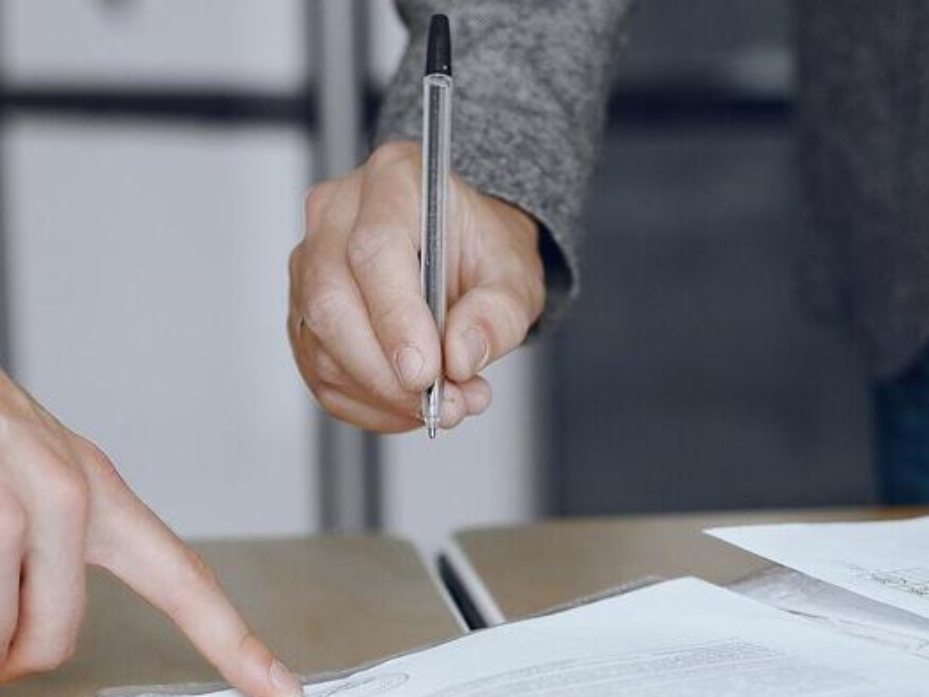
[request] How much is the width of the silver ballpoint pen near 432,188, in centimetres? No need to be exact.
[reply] 1 centimetre
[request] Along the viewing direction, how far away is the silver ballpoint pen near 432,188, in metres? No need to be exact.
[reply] 1.02 metres
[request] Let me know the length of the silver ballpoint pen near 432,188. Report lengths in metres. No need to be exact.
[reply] 0.15 metres
